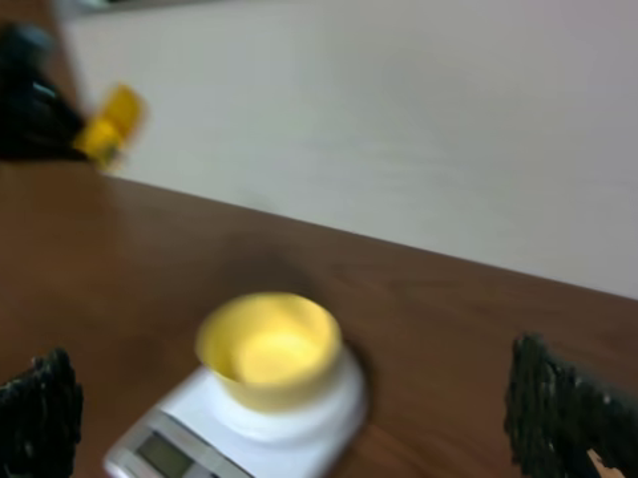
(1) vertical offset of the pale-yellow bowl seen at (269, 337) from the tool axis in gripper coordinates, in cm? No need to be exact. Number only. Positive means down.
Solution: 20
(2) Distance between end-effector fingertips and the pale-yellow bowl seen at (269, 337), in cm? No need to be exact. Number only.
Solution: 35
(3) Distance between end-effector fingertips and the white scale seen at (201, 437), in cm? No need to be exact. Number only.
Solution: 31
